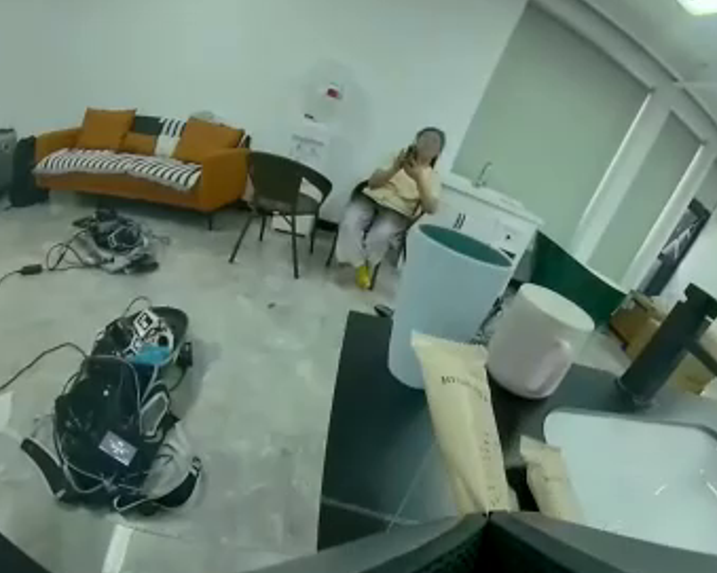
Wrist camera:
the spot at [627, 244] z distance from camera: 2.74 meters
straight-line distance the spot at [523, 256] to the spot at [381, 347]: 2.88 meters
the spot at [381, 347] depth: 0.29 meters
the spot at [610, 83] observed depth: 2.18 meters
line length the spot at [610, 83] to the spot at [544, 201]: 1.30 meters
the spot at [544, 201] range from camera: 2.71 meters
